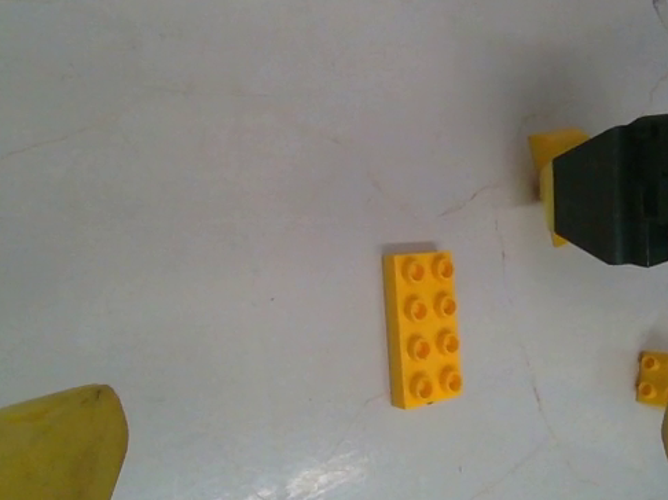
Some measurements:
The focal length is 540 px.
1. In order to align with the lego at pixel (x=418, y=279), should the arm translate left or right?
right
2. what depth is the lego at pixel (x=418, y=279) at
(in centimetres)
22.6
